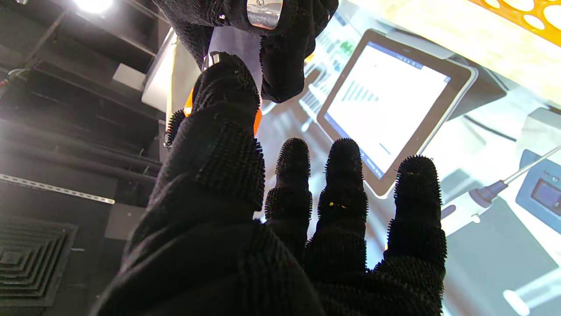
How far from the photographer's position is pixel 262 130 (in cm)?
107.8

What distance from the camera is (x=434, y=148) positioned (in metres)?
0.59

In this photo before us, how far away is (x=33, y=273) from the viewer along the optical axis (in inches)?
60.02

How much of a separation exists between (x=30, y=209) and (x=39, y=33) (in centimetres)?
295.0

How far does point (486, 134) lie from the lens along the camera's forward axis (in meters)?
0.53

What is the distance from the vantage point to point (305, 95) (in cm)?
97.3

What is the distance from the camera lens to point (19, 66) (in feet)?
8.98

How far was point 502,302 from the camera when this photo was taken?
0.43 metres

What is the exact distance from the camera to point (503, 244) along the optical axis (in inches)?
17.79

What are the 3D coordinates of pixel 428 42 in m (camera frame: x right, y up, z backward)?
(0.440, 0.334, -0.693)

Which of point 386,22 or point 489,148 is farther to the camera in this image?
point 386,22

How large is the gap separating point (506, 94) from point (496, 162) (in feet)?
0.53

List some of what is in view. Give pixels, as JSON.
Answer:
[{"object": "orange cap", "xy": [256, 122]}]

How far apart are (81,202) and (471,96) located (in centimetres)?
288.7

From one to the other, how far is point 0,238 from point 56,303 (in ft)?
1.87

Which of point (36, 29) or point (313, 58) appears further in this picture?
point (36, 29)

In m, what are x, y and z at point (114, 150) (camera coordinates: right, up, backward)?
(-2.070, 0.088, -3.020)

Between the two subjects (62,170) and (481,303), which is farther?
(62,170)
